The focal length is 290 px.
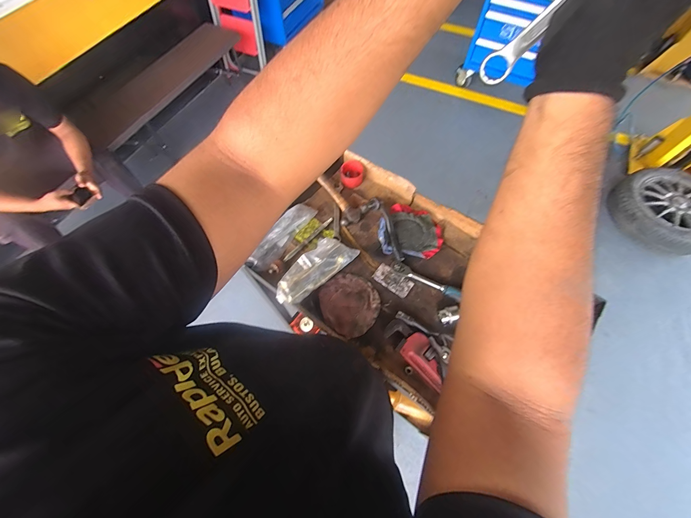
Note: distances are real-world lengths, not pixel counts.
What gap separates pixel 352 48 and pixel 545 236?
7.46 inches

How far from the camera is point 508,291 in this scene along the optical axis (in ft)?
0.72

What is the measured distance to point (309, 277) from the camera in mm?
722

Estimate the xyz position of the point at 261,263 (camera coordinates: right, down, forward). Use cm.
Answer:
(-22.0, 1.3, 77.0)

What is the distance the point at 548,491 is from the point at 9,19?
8.171 feet

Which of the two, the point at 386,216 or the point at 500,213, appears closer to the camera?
the point at 500,213

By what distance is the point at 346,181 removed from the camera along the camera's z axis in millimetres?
874

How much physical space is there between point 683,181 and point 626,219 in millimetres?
533

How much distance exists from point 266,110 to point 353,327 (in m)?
0.56

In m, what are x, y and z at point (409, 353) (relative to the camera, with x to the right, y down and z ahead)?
(0.145, 0.213, 0.663)

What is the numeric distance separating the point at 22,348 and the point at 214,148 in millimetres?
170

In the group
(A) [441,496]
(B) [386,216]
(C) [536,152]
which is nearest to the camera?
(A) [441,496]

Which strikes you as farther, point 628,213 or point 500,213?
point 628,213

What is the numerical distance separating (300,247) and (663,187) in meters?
2.36

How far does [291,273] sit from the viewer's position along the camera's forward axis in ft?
2.37

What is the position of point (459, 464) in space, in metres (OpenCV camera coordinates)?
(0.078, 0.140, 0.200)

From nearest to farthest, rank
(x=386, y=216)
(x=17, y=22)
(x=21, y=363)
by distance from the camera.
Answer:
(x=21, y=363) < (x=386, y=216) < (x=17, y=22)

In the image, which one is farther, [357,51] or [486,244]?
[486,244]

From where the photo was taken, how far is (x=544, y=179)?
0.21 meters

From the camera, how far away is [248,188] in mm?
242

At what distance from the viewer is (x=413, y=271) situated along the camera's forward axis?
0.79 meters

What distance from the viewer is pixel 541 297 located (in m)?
0.21

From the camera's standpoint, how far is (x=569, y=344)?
0.20 m
